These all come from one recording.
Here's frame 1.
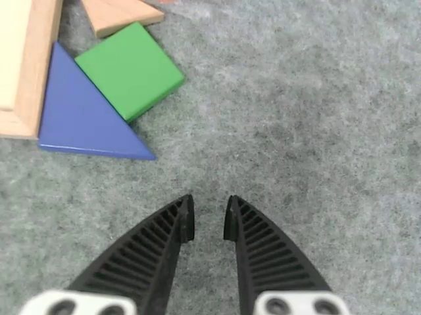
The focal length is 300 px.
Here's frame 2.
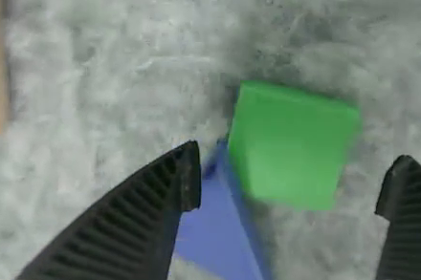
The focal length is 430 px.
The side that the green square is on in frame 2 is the right.
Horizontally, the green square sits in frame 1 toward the left.
